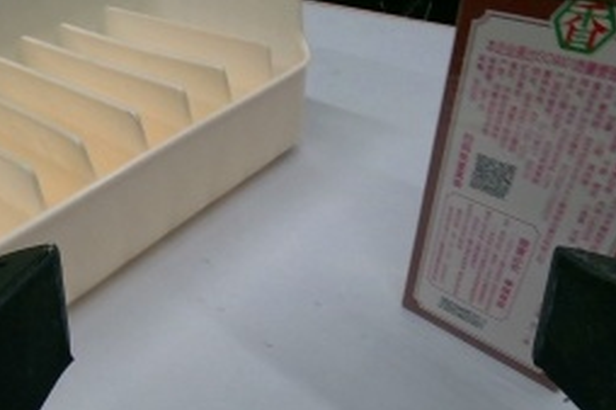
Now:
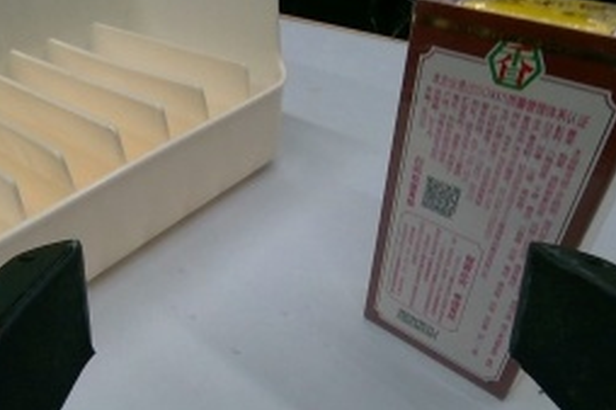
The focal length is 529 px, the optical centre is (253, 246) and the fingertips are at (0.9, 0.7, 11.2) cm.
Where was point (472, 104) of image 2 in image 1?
[532, 73]
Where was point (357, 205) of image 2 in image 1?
[387, 189]
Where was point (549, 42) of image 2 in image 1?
out of view
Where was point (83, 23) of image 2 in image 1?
[96, 6]
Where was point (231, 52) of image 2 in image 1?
[252, 32]
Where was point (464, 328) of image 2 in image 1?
[515, 316]
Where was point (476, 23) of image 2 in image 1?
out of view
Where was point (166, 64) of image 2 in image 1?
[184, 46]
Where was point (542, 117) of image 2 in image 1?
[615, 83]
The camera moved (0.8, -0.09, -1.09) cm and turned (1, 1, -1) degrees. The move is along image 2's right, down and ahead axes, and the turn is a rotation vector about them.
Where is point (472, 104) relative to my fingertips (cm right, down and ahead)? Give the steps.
Same point in image 1: (532, 73)
Lens distortion: small
With the camera's turn undone = (532, 73) rotated by (-1, -1, 1) degrees = (522, 89)
Shift in x = 522 - 472 = 50 px
Pixels from centre = 522 - 253 = 269 px
Depth = (focal length * move right - pixels from centre * move ahead) / shift = (529 * 0.8 - 269 * (-1.09)) / 50 = (423.2 - (-293.21)) / 50 = 716.41 / 50 = 14.3 cm
Right of the camera = (x - centre x) * depth / focal length = (472 - 253) * 14.3 / 529 = 5.9 cm
Down from the camera = (y - centre y) * depth / focal length = (104 - 246) * 14.3 / 529 = -3.8 cm
Offset = (right, down, depth) - fingertips = (5.9, -3.8, 14.3) - (0.9, 0.7, 11.2) = (5.0, -4.5, 3.1) cm
If I closed now, would that point be between the fingertips? no
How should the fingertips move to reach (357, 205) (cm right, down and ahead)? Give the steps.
Same point in image 1: (387, 189)
Lens distortion: small
With the camera's turn undone = (387, 189) rotated by (-1, -1, 1) degrees = (378, 201)
Shift in x = 378 - 357 = 21 px
Pixels from centre = 378 - 253 = 125 px
Depth = (focal length * move right - pixels from centre * move ahead) / shift = (529 * 0.8 - 125 * (-1.09)) / 21 = (423.2 - (-136.25)) / 21 = 559.45 / 21 = 26.6 cm
Right of the camera = (x - centre x) * depth / focal length = (357 - 253) * 26.6 / 529 = 5.2 cm
Down from the camera = (y - centre y) * depth / focal length = (205 - 246) * 26.6 / 529 = -2.1 cm
Offset = (right, down, depth) - fingertips = (5.2, -2.1, 26.6) - (0.9, 0.7, 11.2) = (4.3, -2.8, 15.4) cm
If I closed now, would that point be between the fingertips? no
